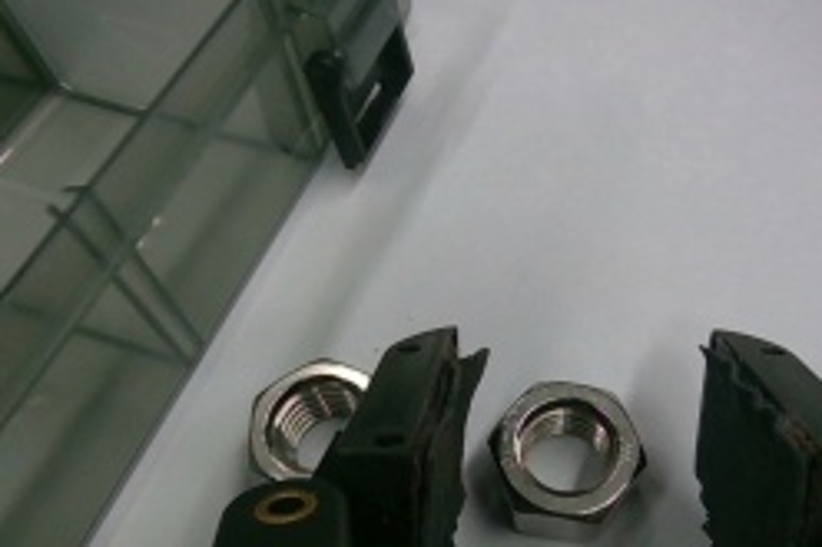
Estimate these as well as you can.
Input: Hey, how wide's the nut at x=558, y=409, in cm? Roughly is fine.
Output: 2 cm
